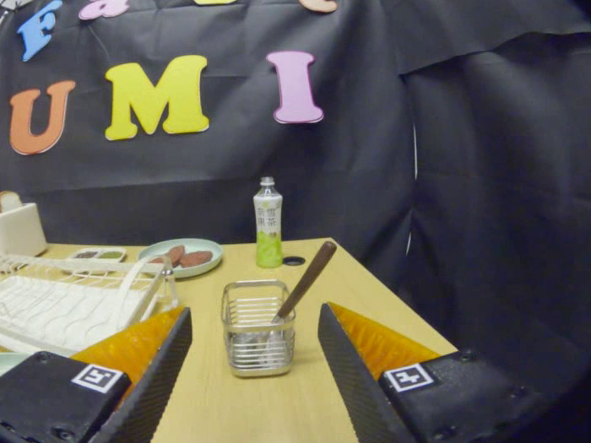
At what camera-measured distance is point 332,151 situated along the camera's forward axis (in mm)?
878

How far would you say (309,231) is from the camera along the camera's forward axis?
920 millimetres

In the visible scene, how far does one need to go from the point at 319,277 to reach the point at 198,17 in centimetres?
102.3

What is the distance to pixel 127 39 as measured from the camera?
0.586 metres

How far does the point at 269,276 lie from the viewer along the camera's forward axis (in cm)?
53.3

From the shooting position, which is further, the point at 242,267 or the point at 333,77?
the point at 333,77

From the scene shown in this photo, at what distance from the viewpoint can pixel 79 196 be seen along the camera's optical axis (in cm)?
68.3

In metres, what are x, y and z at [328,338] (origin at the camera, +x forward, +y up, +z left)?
(0.132, -0.072, -0.019)

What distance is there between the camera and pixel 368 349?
103mm

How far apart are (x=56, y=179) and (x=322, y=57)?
104.9 centimetres

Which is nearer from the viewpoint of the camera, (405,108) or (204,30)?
(204,30)

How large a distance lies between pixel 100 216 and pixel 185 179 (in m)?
0.327

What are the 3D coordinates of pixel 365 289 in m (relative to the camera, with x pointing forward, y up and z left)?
(0.458, -0.137, -0.125)

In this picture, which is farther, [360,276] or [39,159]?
[39,159]

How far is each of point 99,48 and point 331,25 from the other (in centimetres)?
86.0

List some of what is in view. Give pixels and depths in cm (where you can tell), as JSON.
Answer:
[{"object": "white toaster", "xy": [8, 226]}, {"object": "white dish rack", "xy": [47, 296], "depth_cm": 30.1}, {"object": "wooden table", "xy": [234, 424]}, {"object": "green-labelled bottle", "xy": [268, 224], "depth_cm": 56.9}, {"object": "small tray", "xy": [95, 254], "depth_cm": 57.5}, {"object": "brown wooden handle", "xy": [307, 280], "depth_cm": 24.2}]

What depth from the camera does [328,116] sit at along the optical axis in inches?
33.31

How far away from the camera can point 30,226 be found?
1.541 feet
